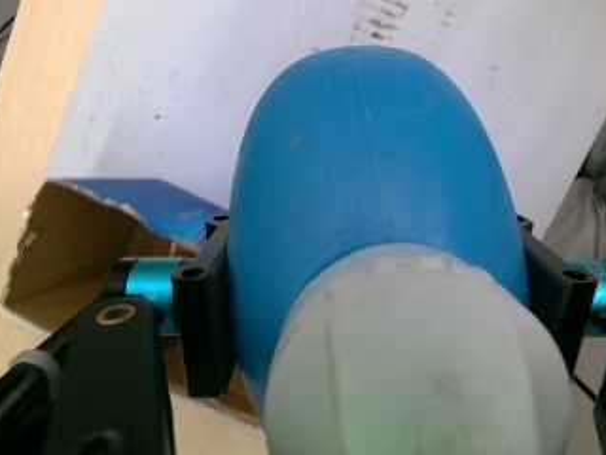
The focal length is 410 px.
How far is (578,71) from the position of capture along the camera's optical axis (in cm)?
38.4

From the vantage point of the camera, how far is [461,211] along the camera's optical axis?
89mm

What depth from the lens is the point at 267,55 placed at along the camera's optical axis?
0.410 meters

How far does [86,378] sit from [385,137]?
7.4cm

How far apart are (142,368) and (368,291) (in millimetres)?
38

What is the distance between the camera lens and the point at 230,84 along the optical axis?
41.7 centimetres

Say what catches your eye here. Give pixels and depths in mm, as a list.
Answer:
- bottle (372, 200): 88 mm
- box (76, 247): 346 mm

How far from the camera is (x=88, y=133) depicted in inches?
17.24

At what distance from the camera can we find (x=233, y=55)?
0.413 meters

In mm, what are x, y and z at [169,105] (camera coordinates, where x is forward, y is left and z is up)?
(426, 136, 125)

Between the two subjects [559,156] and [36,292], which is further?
[559,156]

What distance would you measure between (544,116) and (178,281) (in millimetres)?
421

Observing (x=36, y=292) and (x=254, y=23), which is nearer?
(x=36, y=292)

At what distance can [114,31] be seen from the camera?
1.383 feet

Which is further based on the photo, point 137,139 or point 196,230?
point 137,139

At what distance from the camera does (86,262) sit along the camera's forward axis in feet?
1.220

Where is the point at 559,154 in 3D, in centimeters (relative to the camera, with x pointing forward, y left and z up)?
(39.5, -25.8, 7.3)

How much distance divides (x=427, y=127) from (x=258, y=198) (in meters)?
0.043
